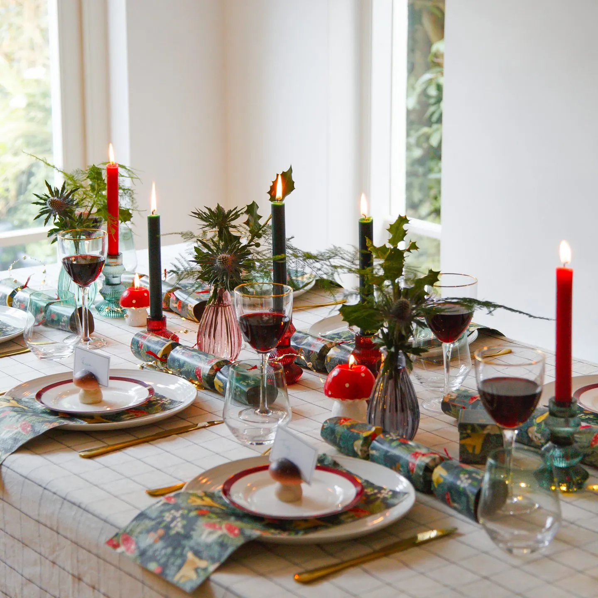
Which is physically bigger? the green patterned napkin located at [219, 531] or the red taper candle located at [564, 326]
The green patterned napkin

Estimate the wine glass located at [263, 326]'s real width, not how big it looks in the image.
7 cm

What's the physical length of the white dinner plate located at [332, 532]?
27 cm

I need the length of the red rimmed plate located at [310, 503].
16 cm

